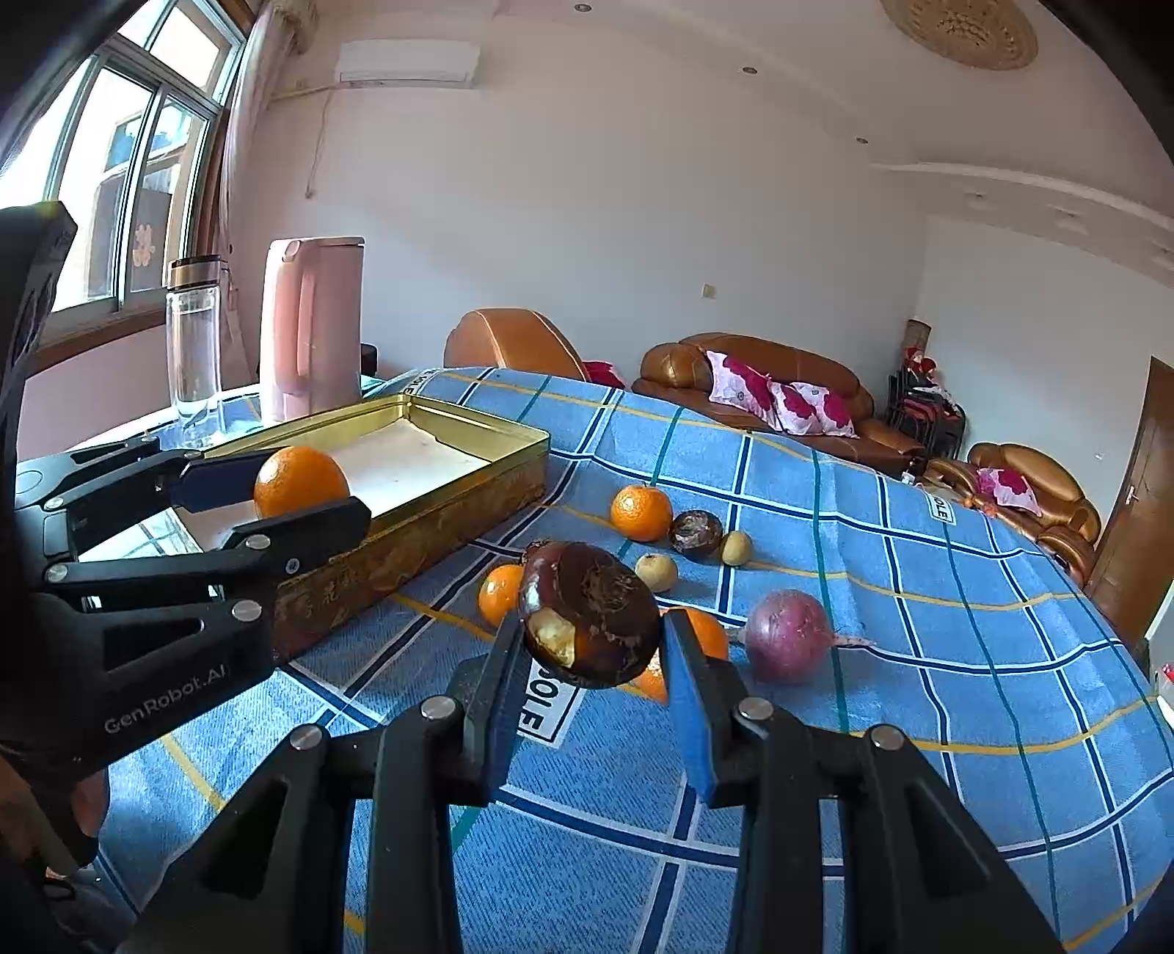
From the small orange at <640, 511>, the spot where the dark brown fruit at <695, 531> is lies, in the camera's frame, 41 millimetres to the right, 15 millimetres down and 2 millimetres back.
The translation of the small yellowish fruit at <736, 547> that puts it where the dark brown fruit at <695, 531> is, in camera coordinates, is 30 millimetres to the left, 12 millimetres up and 6 millimetres forward.
